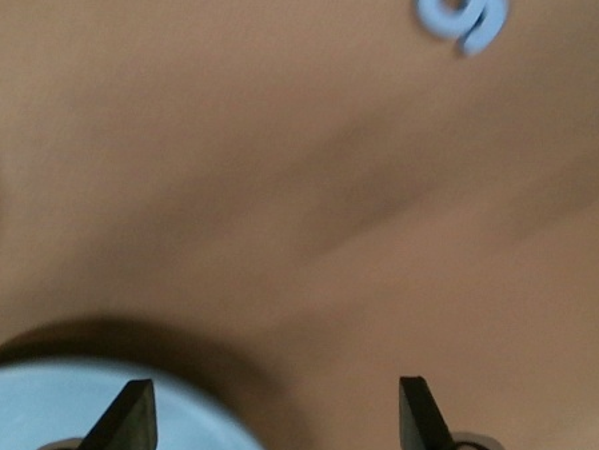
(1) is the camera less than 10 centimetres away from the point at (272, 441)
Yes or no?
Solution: no
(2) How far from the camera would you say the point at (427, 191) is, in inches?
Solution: It's about 8.5 inches away.
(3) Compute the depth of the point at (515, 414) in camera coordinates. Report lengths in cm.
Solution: Somewhere near 26.5 centimetres.
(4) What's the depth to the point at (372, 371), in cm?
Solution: About 25.2 centimetres from the camera.
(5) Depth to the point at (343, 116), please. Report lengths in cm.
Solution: The point at (343, 116) sits about 20.3 centimetres away.
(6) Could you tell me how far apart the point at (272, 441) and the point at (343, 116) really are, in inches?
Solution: I'd say 6.7 inches.
